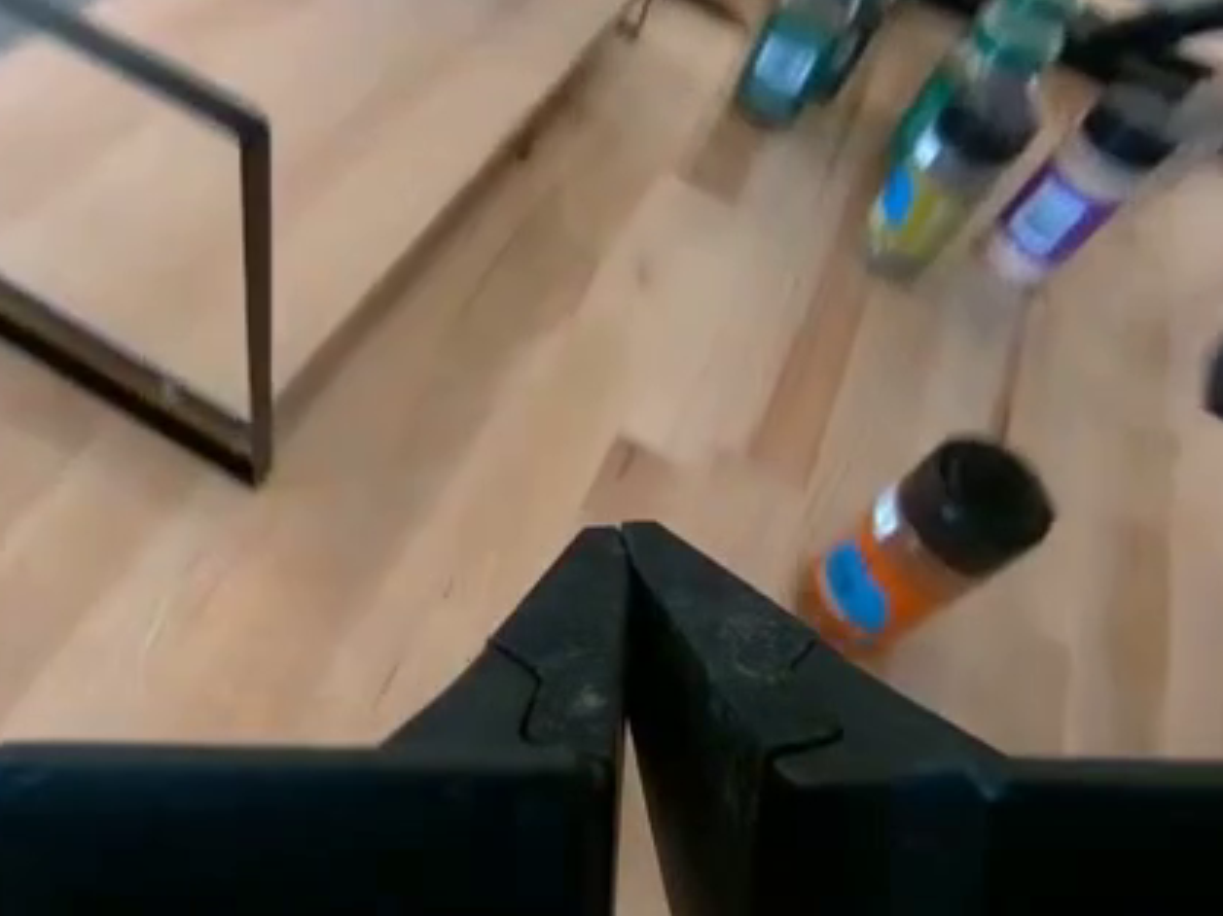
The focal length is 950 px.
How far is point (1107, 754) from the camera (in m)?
0.383
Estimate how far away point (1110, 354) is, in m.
0.527
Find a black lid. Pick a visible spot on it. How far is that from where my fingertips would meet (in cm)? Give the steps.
Where the fingertips would meet: at (610, 567), depth ≈ 11.0 cm
Black lid: at (973, 497), depth ≈ 30.6 cm
Ahead = object depth − fingertip depth = 30.6 − 11.0 = 19.6 cm
Right of the fingertips ≈ 13.7 cm
Down from the fingertips ≈ 1.2 cm
Straight-line distance = √(ahead² + right² + down²) = √(19.6² + 13.7² + 1.2²) = 23.9 cm
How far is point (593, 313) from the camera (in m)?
0.459
